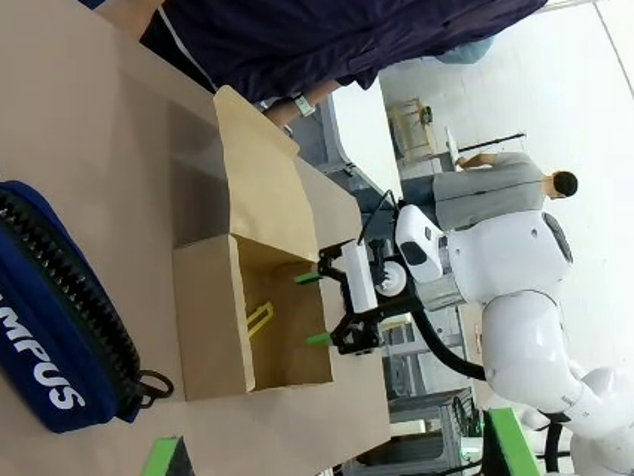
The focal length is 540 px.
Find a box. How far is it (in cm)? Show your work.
Pixel: (272, 235)
Edge pixels: (224, 88), (259, 389)
Size in pixels = sqrt((259 - 224)**2 + (389 - 88)**2) = 303 px
Real size ~ 41.2 cm
Distance from the camera = focal length * real size / size in pixels = 540 * 41.2 / 303 = 73.4 cm
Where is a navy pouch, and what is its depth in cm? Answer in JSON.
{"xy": [6, 261], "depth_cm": 31.5}
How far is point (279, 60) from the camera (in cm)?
80.7
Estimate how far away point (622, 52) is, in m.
3.856
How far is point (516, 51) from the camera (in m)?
4.286
